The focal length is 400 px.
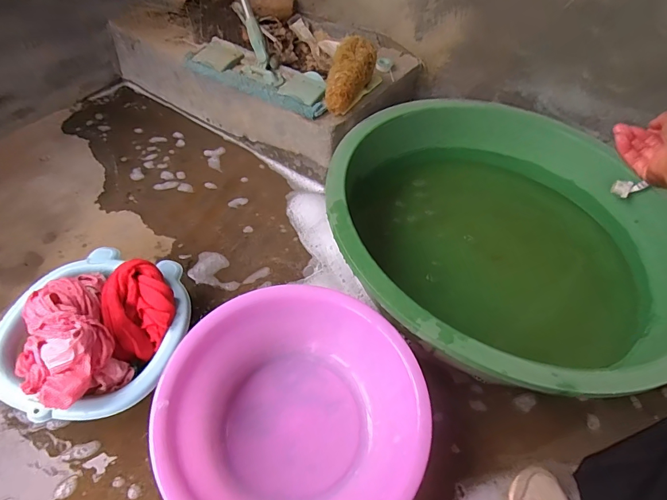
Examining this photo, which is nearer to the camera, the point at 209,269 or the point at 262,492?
the point at 262,492

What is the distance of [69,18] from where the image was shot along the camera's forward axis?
1.083m

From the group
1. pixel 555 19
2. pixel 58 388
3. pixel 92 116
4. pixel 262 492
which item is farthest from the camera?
pixel 92 116

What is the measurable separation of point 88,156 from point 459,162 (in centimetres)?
97.7

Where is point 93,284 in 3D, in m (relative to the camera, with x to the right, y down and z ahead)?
(-0.402, 0.057, 0.663)

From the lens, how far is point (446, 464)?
64.2 cm

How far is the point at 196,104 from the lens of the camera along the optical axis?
1.125 meters

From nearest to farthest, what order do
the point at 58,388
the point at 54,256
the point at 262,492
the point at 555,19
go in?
1. the point at 58,388
2. the point at 262,492
3. the point at 54,256
4. the point at 555,19

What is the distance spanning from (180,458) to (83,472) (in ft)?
0.619

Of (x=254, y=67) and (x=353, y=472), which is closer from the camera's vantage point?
(x=353, y=472)

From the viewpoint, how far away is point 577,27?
0.912 m

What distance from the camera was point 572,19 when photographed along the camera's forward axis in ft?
2.982

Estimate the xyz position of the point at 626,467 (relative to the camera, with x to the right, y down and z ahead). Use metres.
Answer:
(0.292, 0.217, 0.394)

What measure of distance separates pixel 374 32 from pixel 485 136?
1.531ft

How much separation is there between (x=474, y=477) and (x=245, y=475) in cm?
36.5

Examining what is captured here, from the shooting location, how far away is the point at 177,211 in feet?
3.067

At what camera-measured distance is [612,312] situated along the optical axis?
804 millimetres

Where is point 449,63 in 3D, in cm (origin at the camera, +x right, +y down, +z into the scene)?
(32.3, -52.1, 110.5)

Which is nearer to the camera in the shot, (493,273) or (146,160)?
(493,273)

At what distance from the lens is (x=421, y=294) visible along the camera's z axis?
3.004ft

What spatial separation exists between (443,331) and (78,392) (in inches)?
20.46

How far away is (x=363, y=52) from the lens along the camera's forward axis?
0.915 meters

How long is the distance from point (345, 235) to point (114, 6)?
1.047 metres
